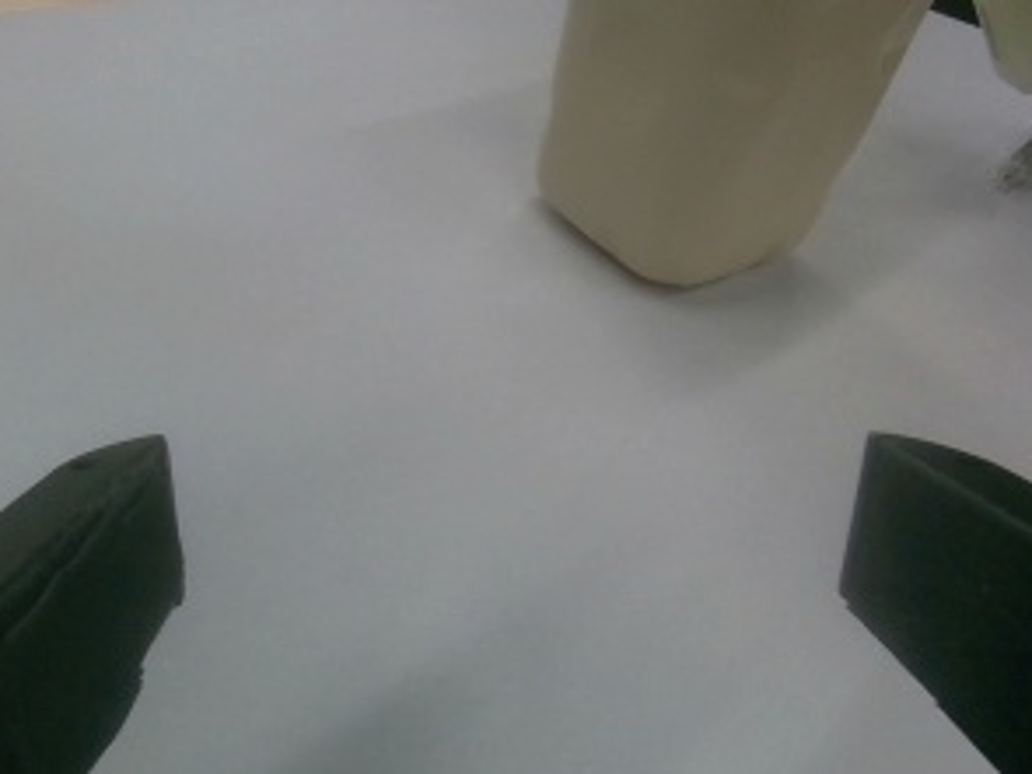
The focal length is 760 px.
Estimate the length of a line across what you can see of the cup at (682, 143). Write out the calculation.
Physical size: about 9.9 cm
Edges: (543, 143), (858, 143)
Apparent size = 858 - 543 = 315 px
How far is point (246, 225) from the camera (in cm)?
25.5
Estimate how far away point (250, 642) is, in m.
0.15
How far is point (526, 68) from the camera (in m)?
0.38
